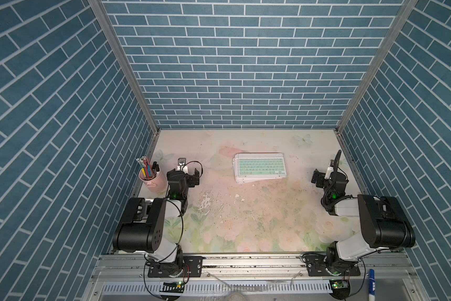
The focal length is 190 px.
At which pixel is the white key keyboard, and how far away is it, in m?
(239, 180), 0.986 m
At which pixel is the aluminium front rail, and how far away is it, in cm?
(394, 267), 77.3 cm
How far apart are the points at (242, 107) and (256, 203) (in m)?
0.556
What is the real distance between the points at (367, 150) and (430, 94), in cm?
39.7
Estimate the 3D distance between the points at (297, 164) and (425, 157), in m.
0.522
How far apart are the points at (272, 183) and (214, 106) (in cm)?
55.5
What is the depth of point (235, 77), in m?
0.995
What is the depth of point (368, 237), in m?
0.476
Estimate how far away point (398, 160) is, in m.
0.809
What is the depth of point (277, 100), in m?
1.110
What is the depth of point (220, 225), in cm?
85.8
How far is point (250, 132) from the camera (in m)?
1.227
